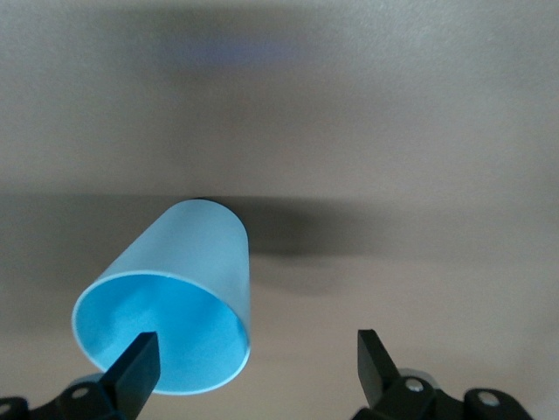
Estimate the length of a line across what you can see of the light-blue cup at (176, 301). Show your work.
Physical size ~ 7.6 cm
Edges: (125, 250), (242, 367)
Size in the image = sqrt((242 - 125)**2 + (367 - 250)**2) = 165 px
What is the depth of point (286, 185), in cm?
20.3
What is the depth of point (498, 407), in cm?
9.1
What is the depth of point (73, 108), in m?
0.184
